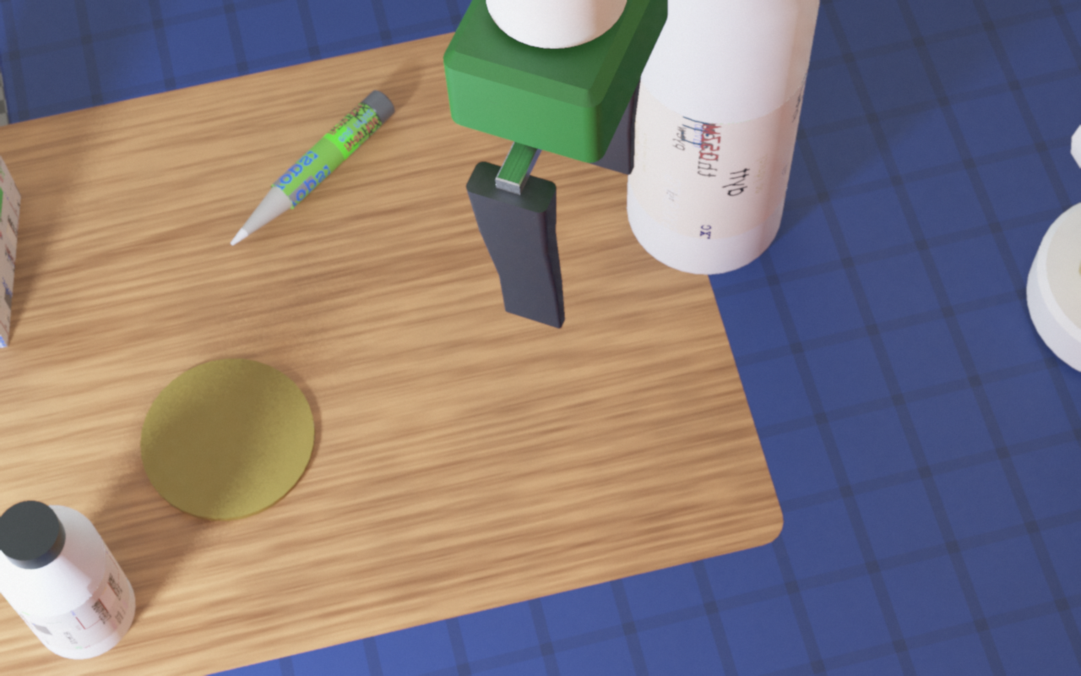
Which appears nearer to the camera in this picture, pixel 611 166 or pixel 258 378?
pixel 611 166

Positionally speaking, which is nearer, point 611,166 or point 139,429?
point 611,166

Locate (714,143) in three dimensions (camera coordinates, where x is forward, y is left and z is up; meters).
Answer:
(0.966, -0.087, 0.097)

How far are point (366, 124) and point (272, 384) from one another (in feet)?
0.544

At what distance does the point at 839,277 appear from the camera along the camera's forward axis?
1086mm

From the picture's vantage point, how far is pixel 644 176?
40.59 inches

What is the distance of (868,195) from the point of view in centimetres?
110.9

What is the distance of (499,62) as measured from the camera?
2.055 ft

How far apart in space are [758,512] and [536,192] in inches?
16.29

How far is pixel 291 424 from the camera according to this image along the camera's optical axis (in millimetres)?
1049

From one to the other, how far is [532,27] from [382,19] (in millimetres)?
569

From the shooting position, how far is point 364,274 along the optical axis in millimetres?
1093

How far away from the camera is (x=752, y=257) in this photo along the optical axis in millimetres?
1087

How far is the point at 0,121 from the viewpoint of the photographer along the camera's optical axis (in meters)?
2.203

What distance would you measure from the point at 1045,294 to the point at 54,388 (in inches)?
21.24

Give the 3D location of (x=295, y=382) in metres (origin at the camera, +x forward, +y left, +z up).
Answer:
(1.064, 0.134, -0.024)

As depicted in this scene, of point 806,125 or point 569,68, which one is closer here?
point 569,68

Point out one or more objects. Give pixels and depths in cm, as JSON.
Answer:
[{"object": "bottle", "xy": [63, 580], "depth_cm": 92.1}]
